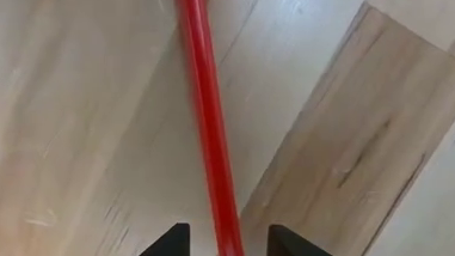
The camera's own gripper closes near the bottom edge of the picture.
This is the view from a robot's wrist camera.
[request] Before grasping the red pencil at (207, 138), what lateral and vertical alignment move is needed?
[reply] Left by 0.8 cm, up by 2.7 cm
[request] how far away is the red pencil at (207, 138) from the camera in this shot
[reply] About 11.3 cm
